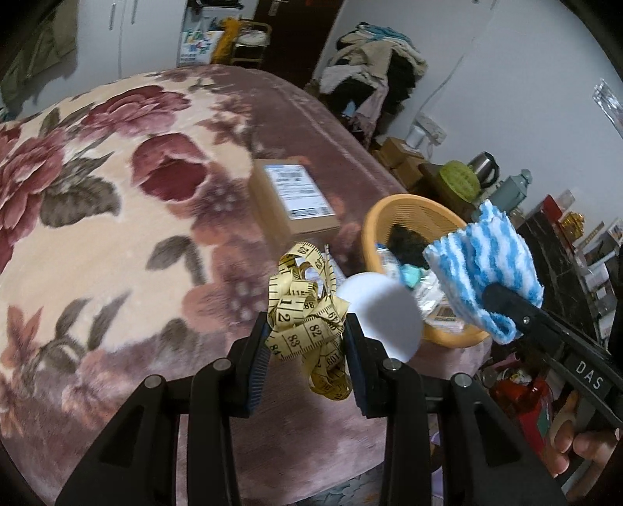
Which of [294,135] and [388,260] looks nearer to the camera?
[388,260]

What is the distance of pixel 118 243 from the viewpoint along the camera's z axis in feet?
0.934

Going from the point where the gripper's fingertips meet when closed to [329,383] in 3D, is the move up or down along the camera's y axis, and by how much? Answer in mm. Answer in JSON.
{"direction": "down", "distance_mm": 26}

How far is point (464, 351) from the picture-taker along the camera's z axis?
35.6 cm

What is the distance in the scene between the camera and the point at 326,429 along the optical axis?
246mm

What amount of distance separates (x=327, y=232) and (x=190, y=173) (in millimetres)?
286

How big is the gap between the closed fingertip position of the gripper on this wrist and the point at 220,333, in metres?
0.200

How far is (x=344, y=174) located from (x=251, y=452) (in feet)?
1.777

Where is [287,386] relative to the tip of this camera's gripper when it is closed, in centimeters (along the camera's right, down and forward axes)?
(-2.9, 12.3, 13.9)

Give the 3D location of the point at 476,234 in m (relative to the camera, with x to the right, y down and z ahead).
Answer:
(0.105, -0.016, 0.126)

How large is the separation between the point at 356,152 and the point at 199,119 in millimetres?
422

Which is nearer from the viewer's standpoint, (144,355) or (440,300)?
(144,355)

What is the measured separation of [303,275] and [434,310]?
34.2 cm

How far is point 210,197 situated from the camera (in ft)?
1.271

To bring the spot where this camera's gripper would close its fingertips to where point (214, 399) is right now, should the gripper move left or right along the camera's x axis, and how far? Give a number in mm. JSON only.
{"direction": "left", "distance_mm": 29}

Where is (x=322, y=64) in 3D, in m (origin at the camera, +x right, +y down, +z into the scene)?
(0.116, -1.997, 1.853)

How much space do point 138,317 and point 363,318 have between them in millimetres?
284

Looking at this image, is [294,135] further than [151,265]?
Yes

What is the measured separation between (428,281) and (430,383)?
0.314 meters

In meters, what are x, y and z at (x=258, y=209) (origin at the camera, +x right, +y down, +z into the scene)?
(-0.088, -0.086, 0.392)

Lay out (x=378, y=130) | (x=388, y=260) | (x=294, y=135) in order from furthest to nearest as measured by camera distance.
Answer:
1. (x=378, y=130)
2. (x=294, y=135)
3. (x=388, y=260)

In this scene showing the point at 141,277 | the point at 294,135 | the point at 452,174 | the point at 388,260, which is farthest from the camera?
the point at 452,174

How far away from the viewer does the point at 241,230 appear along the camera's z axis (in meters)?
0.375

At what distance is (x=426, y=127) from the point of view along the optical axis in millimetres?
1328

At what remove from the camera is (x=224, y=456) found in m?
0.041

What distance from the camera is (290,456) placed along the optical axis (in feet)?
0.708

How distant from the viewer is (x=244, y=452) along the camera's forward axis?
0.207 m
